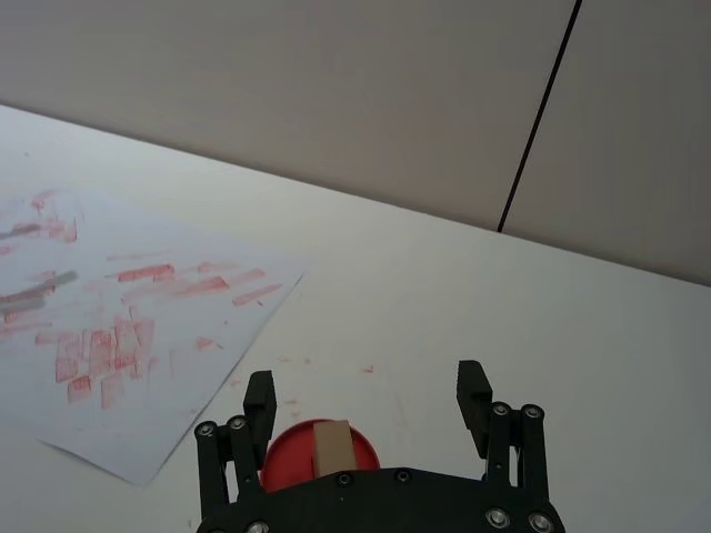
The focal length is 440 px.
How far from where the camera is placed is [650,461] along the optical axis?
288 millimetres

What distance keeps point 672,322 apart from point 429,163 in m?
0.273

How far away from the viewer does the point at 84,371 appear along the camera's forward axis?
0.949 feet

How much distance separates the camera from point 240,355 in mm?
313

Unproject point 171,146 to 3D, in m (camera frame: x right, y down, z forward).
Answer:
(-0.229, -0.149, 0.535)

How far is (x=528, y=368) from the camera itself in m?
0.334

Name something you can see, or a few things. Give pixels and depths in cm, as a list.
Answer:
- stamp (334, 445): 20.2 cm

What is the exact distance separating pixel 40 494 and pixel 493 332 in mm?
317

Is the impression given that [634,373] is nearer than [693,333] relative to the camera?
Yes

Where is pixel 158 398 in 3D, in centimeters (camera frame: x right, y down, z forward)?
(-12.9, 8.5, 28.1)

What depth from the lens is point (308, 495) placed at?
10.7cm

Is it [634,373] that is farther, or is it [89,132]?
[89,132]

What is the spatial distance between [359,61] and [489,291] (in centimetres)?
25.6

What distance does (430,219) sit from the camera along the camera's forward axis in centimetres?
47.6

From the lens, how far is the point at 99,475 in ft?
0.797

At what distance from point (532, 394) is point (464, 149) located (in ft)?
0.827

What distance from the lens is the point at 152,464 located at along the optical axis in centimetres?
25.1

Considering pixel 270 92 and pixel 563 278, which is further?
pixel 270 92
